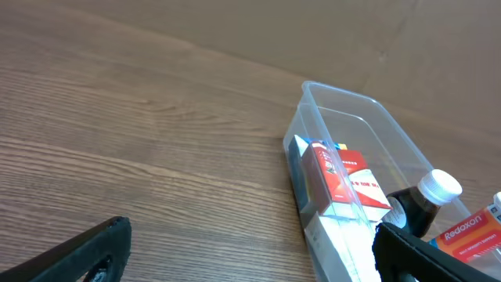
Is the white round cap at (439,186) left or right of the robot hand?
right
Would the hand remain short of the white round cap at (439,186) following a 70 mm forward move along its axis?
yep
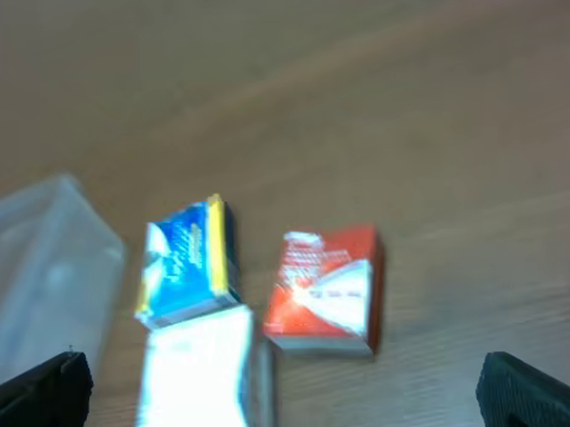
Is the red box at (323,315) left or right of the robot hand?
right
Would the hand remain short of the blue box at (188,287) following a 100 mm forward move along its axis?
yep
